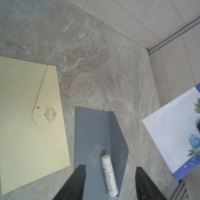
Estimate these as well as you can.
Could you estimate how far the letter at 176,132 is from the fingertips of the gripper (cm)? About 12.1 centimeters.
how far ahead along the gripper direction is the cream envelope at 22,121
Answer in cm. About 11.6 centimeters.
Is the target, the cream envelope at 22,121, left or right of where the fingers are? Left.
